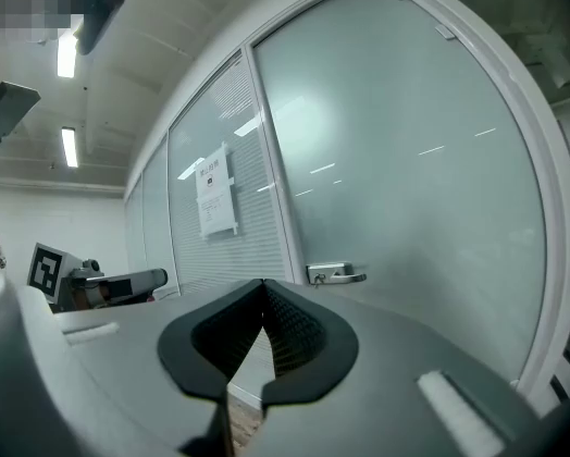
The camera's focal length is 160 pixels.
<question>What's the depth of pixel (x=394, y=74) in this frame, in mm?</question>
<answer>356 mm</answer>
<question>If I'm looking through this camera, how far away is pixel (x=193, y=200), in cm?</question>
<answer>95.9 cm</answer>
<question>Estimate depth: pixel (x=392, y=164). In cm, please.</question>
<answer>42.8 cm</answer>
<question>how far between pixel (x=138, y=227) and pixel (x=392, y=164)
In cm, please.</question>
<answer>304.0 cm</answer>
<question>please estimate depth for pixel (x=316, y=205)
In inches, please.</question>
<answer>22.4 in</answer>
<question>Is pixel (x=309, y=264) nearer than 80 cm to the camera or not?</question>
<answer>yes</answer>
